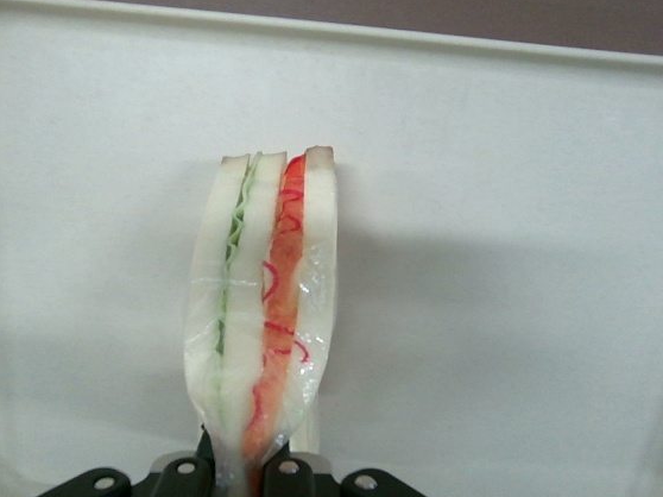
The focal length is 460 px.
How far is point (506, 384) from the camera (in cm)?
24.0
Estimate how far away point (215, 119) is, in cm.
20.8
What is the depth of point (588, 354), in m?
0.23
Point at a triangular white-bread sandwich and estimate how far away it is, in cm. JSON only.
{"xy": [260, 316], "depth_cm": 13.7}
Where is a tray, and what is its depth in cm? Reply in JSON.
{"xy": [494, 373], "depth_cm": 23.8}
